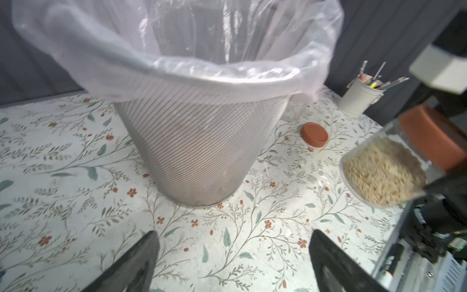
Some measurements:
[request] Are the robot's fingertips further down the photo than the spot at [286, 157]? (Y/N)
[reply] Y
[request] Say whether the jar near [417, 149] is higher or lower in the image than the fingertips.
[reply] higher
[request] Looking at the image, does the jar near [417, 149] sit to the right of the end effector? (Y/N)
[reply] Y
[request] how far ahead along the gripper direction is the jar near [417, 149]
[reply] 81 mm
